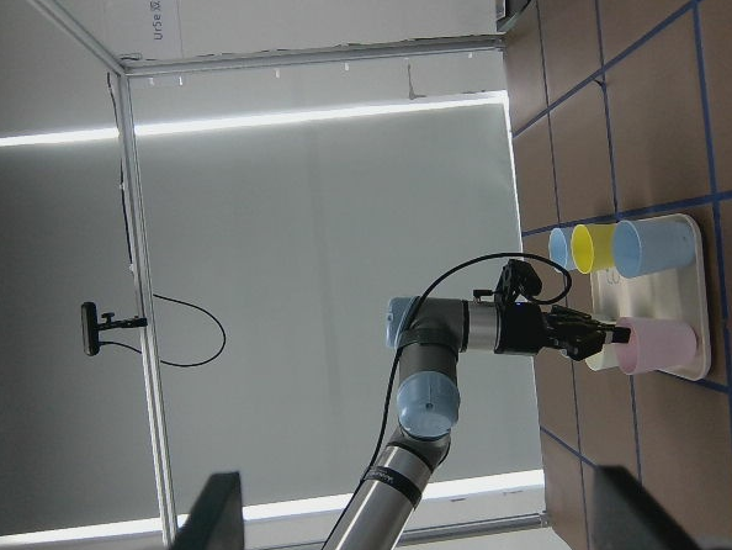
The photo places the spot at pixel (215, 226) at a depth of 2.03 meters.
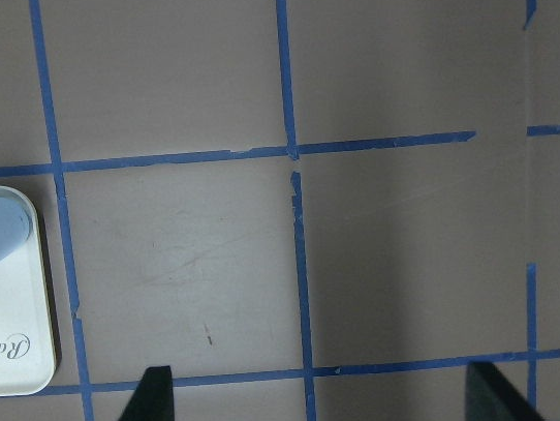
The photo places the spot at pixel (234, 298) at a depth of 0.51 meters.
